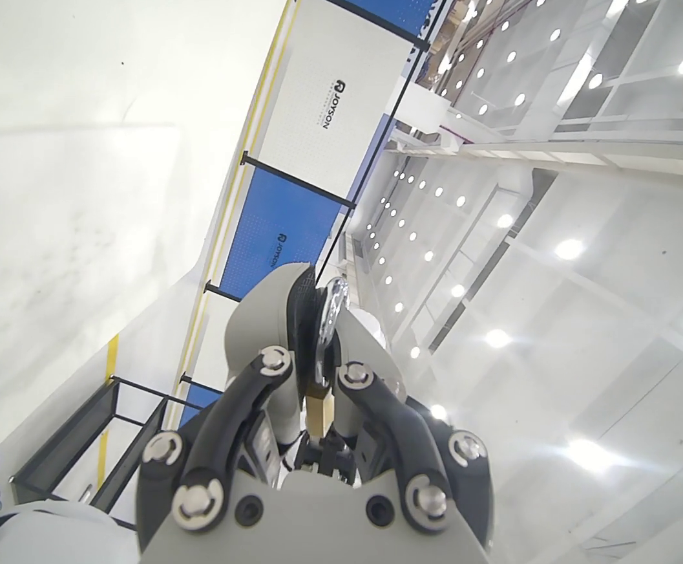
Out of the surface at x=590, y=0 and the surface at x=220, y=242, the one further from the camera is the surface at x=590, y=0.
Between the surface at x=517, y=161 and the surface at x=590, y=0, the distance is 15.0 feet.
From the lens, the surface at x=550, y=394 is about 25.0 feet away.
